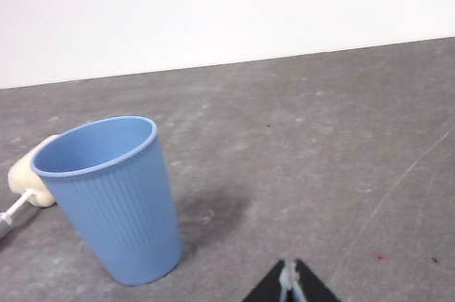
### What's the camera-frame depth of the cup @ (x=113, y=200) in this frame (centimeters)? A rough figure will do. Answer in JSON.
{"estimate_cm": 27}

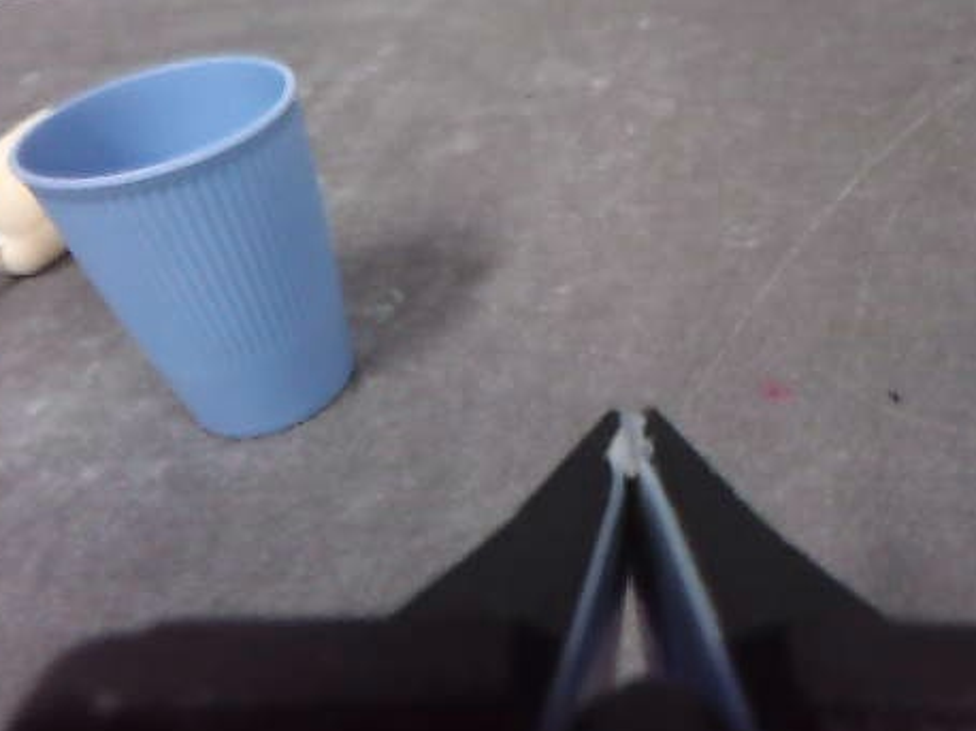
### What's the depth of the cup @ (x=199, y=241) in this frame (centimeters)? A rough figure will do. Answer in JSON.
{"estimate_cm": 27}

